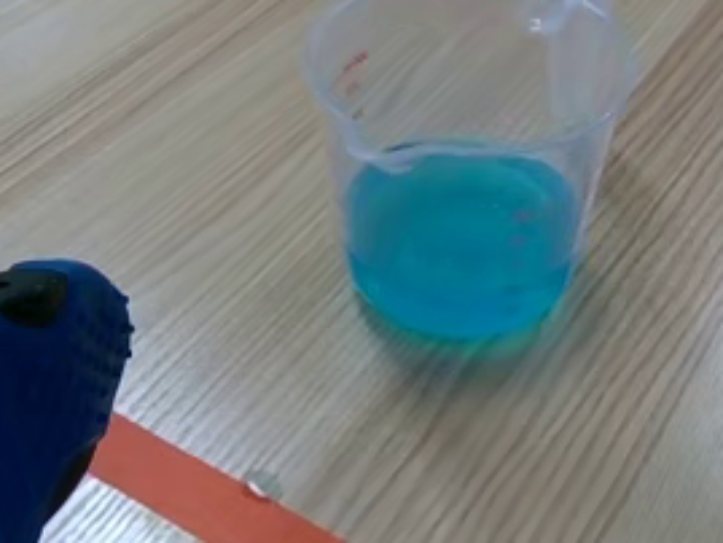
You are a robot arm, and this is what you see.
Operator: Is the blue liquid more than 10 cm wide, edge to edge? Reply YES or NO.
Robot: NO.
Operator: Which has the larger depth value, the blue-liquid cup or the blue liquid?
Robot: blue-liquid cup
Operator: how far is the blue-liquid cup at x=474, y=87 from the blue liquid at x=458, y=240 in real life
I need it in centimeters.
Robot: 7.4
